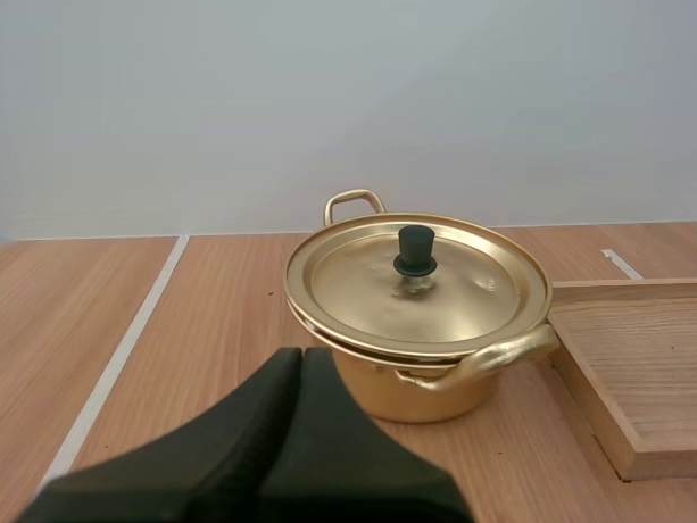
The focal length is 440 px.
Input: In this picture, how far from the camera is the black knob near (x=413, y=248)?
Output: It's 27.1 cm away.
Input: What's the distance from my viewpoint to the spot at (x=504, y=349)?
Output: About 19.7 cm.
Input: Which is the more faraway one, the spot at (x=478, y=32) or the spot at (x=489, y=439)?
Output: Farther: the spot at (x=478, y=32)
